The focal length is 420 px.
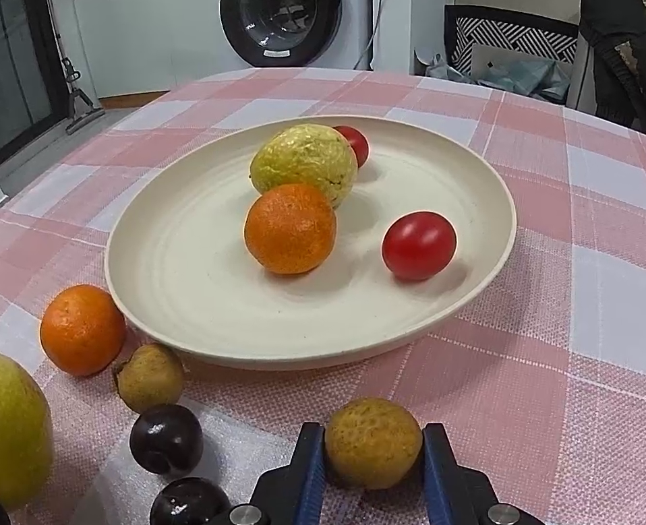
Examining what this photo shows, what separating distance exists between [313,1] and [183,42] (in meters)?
0.707

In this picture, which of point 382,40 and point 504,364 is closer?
point 504,364

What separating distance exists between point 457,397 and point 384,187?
13.4 cm

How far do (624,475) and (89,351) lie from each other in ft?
0.685

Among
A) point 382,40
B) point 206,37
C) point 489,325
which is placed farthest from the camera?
point 206,37

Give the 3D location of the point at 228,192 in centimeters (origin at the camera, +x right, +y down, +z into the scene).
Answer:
(-5.8, -4.4, 24.6)

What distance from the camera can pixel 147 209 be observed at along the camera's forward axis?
0.711 feet

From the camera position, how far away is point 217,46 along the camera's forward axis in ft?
5.306

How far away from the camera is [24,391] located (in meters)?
0.096

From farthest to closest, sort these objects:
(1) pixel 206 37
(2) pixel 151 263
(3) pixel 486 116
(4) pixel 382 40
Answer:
1. (1) pixel 206 37
2. (4) pixel 382 40
3. (3) pixel 486 116
4. (2) pixel 151 263

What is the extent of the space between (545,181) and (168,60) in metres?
2.060

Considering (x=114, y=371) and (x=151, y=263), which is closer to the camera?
(x=114, y=371)

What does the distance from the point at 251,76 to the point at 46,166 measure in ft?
6.242

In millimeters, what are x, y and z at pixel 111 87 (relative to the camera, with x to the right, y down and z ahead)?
(-1305, -1121, 2157)

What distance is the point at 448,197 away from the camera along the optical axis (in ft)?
0.708

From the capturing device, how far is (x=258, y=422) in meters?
0.136

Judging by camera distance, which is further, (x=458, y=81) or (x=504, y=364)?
(x=458, y=81)

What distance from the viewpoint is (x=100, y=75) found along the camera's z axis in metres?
2.132

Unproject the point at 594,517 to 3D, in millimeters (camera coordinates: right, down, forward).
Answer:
(87, 79, 92)

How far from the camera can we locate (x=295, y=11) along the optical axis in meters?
1.416

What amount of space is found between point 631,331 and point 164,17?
214.2 centimetres

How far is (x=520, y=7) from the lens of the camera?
4.444 ft

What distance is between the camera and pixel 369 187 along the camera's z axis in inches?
9.25
